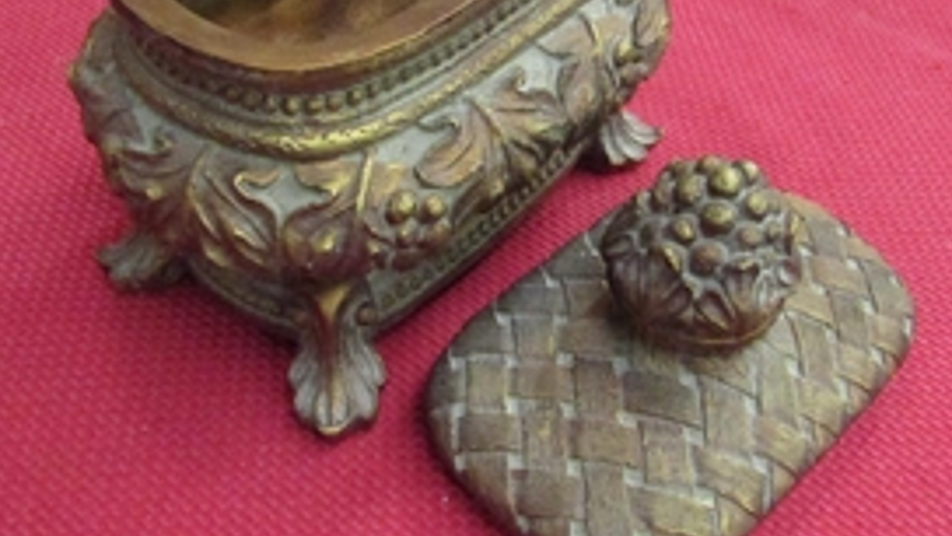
The true width of the woven basketweave lid is 9.7 cm.
A gripper closing on the clawed foot located at [334, 366] needs an opening of about 2.8 cm.
The camera's distance to the woven basketweave lid comes out to 48.2 cm.
